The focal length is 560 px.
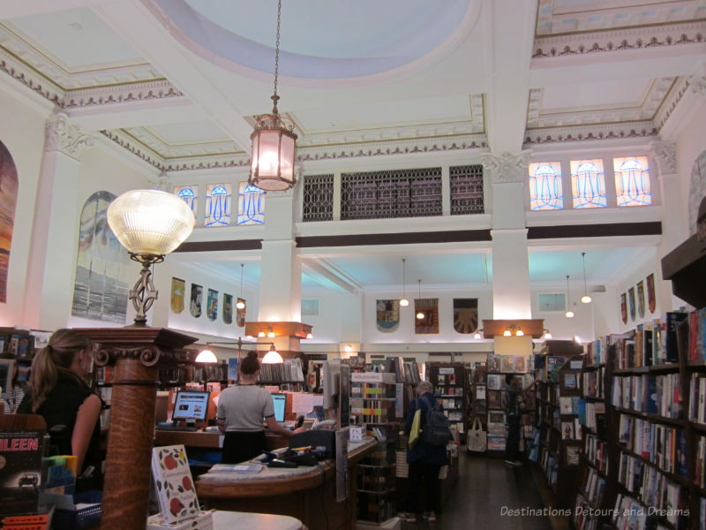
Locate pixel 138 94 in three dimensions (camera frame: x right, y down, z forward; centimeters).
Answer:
(-356, -283, 927)

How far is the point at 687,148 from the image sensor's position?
945cm

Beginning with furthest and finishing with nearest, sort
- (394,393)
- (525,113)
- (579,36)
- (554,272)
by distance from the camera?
(554,272) > (525,113) > (579,36) > (394,393)

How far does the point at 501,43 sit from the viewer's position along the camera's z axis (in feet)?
24.2

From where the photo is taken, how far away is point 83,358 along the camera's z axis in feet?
9.51

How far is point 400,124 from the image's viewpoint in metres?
10.9

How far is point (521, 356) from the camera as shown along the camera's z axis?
10727 millimetres

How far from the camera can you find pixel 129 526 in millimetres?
1778

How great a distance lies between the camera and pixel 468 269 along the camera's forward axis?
17.1 meters

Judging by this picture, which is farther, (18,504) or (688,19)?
(688,19)

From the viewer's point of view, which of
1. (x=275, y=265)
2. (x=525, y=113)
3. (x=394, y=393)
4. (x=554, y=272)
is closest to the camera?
(x=394, y=393)

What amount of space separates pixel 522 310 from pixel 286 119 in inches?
225

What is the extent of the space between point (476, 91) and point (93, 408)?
7387 mm

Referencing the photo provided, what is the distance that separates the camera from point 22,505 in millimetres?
1681

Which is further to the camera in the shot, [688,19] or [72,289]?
[72,289]

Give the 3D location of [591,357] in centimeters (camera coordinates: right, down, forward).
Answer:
(249, 96, 582)

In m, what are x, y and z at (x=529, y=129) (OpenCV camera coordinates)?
(3.45, -2.64, 10.87)

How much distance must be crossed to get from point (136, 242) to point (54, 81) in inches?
346

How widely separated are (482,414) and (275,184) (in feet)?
29.4

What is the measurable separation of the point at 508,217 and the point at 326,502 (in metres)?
7.77

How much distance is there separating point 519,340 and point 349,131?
5296 millimetres

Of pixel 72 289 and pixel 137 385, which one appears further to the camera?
pixel 72 289

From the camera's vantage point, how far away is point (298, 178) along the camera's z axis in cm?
1202
